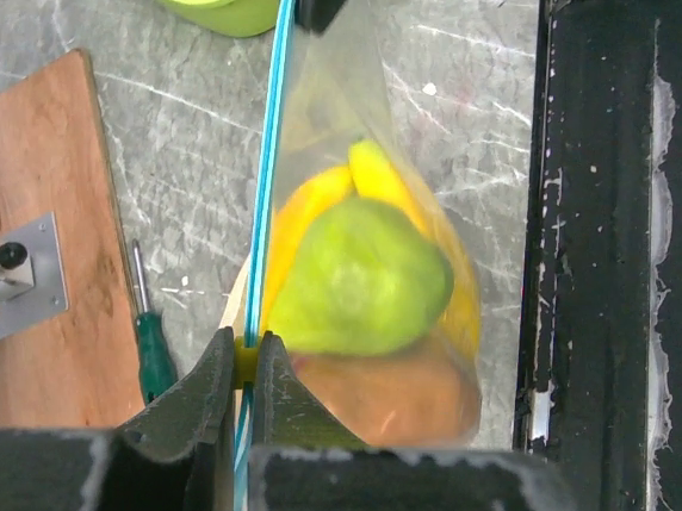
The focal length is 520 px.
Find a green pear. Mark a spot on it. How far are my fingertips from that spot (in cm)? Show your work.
Where the fingertips would meet: at (254, 344), depth ≈ 14.9 cm
Green pear: at (366, 292), depth ≈ 21.0 cm
Forward = object depth − fingertip depth = 21.0 − 14.9 = 6.1 cm
Right of the fingertips ≈ 4.3 cm
Down from the fingertips ≈ -1.4 cm
Total distance = √(forward² + right² + down²) = √(6.1² + 4.3² + (-1.4)²) = 7.6 cm
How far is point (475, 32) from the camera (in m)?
0.39
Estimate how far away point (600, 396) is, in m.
0.31
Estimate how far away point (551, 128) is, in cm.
35.2
